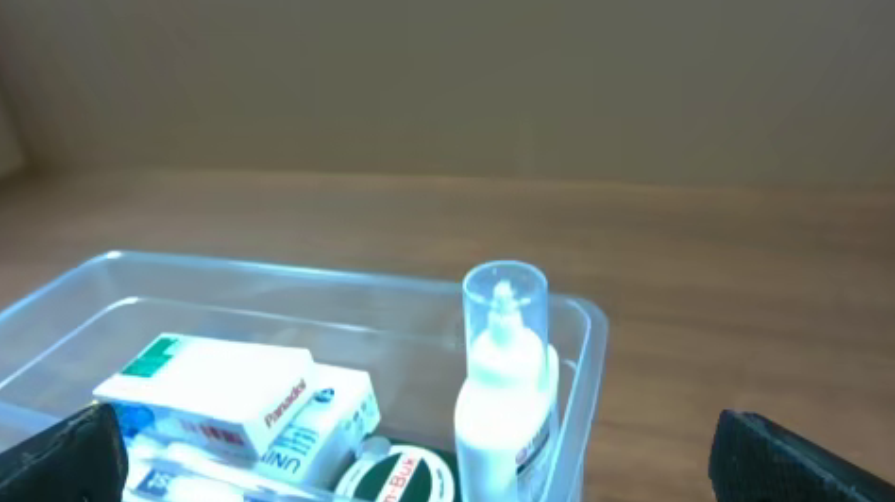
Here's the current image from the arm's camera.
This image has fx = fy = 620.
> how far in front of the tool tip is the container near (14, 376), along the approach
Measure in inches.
approx. 8 inches
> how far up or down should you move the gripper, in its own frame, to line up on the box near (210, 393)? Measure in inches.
5 inches down
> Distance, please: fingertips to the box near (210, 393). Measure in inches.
approx. 10 inches
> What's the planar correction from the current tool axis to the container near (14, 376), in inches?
9 inches left; 6 inches down
